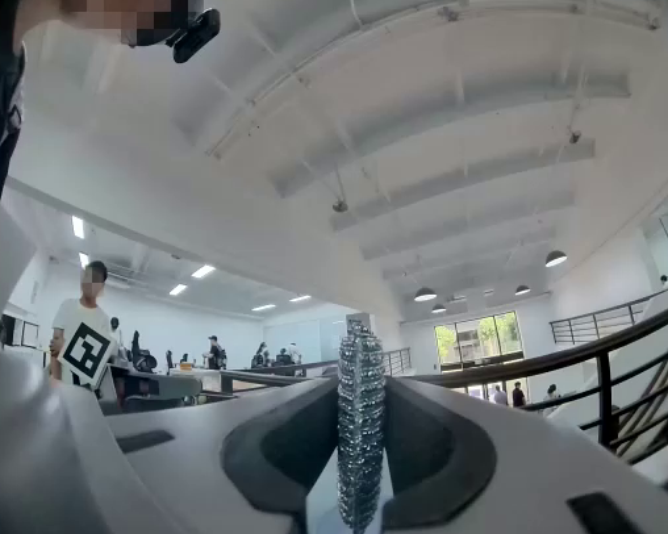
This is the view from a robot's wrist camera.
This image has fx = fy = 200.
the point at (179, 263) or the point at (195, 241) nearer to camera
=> The point at (195, 241)
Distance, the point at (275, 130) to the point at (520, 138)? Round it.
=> About 12 feet
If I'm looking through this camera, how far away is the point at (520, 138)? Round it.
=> About 7 feet
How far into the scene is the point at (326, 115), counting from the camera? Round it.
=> About 7 feet
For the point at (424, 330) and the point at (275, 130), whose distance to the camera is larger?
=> The point at (424, 330)
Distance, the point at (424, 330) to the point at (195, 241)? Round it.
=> About 24 feet
